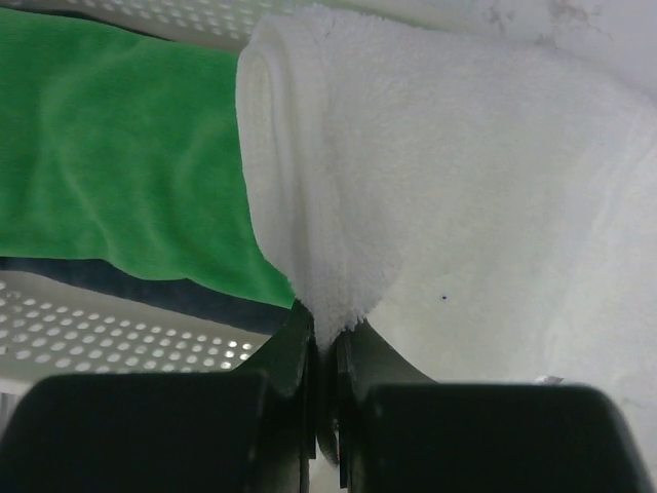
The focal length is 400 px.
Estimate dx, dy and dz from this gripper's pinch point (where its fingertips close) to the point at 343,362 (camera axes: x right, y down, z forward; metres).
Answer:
(0.004, 0.005, -0.067)

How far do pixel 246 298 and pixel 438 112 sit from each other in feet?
0.56

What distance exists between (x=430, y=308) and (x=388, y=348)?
7.54 inches

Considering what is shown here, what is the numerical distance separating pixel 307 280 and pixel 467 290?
7.63 inches

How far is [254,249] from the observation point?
25.9 centimetres

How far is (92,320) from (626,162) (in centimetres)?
39.5

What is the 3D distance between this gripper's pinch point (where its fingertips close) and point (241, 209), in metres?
0.12

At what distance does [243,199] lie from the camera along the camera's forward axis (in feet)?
0.82

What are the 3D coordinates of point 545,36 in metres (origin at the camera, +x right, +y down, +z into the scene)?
(0.146, -0.146, 0.275)

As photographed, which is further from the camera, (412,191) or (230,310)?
(230,310)

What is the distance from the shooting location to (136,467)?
0.03 metres

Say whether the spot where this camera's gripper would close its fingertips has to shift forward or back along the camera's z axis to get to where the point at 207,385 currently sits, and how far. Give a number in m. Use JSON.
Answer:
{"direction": "back", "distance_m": 0.116}

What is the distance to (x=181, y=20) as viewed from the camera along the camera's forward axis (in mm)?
237

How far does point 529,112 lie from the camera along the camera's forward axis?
10.63 inches

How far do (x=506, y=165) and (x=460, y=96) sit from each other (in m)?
0.06

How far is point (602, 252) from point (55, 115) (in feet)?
1.28

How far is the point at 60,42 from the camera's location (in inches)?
8.88

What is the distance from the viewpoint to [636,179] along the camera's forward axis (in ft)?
0.97

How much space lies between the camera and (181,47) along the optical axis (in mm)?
234

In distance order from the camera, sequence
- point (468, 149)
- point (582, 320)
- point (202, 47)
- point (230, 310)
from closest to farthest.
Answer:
point (202, 47) < point (468, 149) < point (230, 310) < point (582, 320)

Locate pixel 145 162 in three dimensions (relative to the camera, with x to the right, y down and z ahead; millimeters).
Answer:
(-114, -52, 242)

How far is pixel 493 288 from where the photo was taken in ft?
0.97

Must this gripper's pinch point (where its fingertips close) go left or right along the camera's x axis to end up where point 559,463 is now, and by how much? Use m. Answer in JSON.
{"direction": "right", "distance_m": 0.018}

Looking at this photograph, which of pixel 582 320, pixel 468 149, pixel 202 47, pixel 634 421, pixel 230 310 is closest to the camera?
pixel 202 47

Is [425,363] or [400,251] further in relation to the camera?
[425,363]

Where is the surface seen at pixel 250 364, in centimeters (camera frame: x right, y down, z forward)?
(-1.7, 2.3, 8.1)

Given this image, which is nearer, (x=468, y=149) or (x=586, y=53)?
(x=468, y=149)
